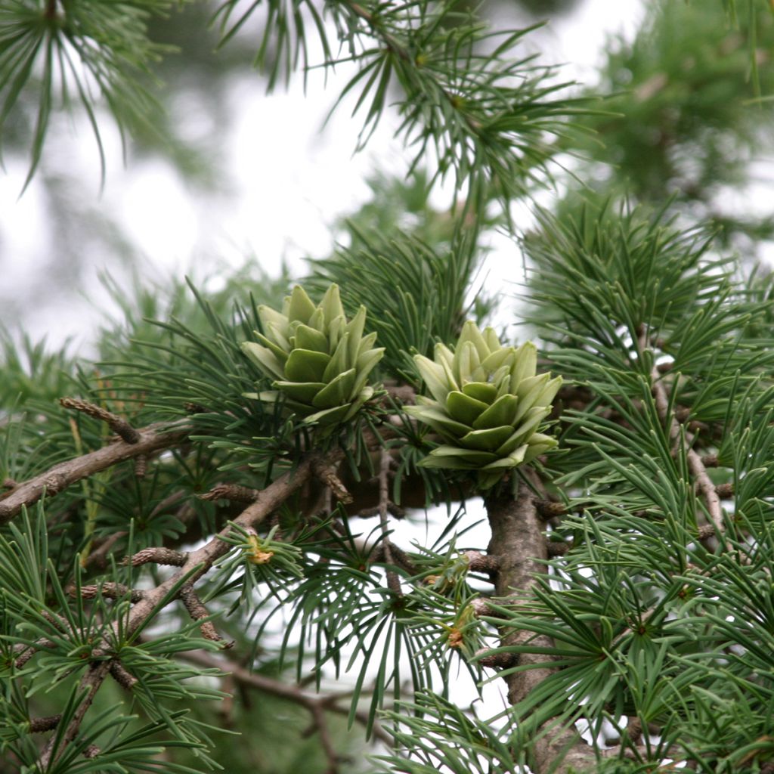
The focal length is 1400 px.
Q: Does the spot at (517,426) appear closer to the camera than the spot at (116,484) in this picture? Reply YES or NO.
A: YES
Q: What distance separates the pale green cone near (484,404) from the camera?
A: 50.3 cm
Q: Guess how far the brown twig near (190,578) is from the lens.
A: 46.3 cm
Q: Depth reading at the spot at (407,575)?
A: 50.3 cm
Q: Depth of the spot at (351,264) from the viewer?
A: 63.2 cm
